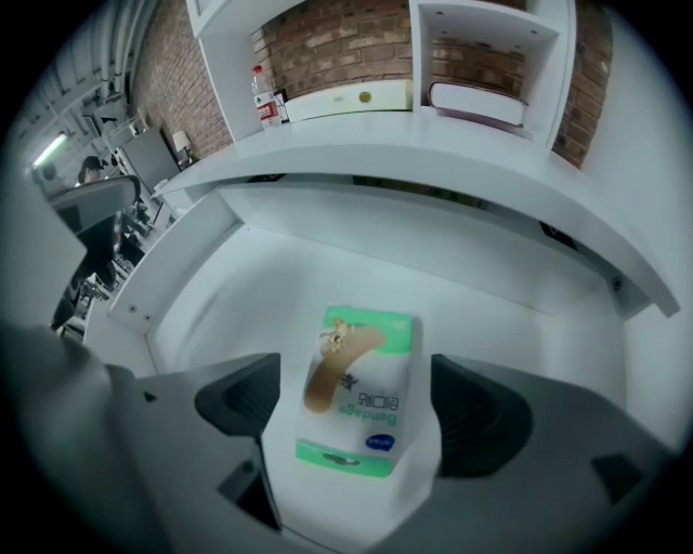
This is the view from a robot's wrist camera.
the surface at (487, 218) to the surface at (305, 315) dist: 17.5 centimeters
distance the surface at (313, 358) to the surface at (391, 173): 12.7 centimeters
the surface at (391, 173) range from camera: 6.6 centimeters
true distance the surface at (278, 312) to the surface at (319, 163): 14.1 centimeters
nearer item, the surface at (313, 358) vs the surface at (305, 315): the surface at (313, 358)
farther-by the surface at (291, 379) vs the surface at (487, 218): 2.7 centimeters
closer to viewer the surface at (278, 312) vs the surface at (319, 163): the surface at (319, 163)
